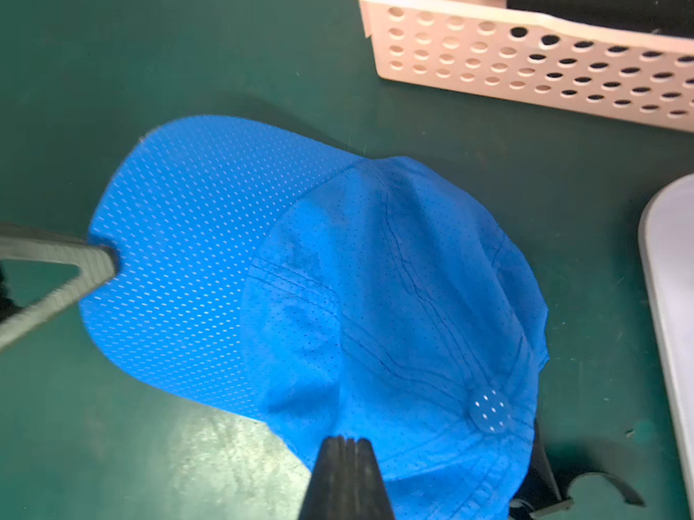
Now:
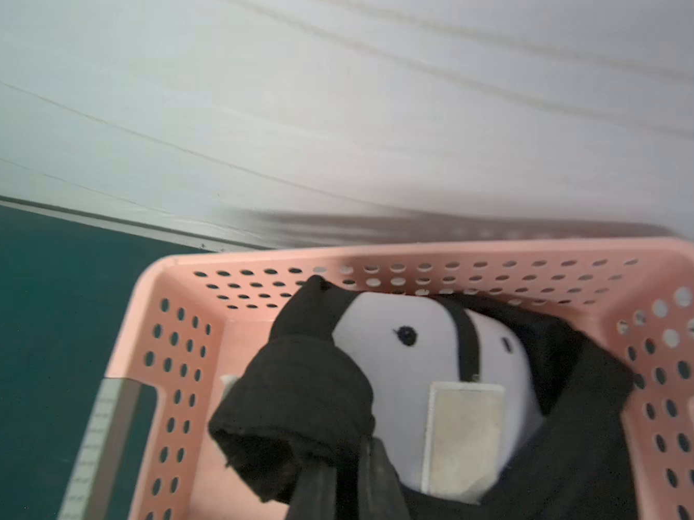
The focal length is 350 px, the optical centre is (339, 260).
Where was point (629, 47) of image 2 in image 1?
out of view
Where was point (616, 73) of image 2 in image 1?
out of view
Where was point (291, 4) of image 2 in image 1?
out of view
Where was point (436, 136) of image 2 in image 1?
out of view
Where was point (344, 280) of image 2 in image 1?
out of view
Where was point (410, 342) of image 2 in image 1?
out of view
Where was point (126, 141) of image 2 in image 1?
out of view
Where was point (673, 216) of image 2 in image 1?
out of view
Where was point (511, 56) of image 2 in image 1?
out of view
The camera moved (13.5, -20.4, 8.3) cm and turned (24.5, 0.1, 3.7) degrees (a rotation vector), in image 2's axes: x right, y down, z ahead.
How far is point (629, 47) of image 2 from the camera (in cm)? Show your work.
Match in image 1: out of view, so can't triangulate
Estimated depth ≈ 13.1 cm
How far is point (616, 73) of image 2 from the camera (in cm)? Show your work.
Match in image 1: out of view, so can't triangulate
Estimated depth ≈ 13.9 cm
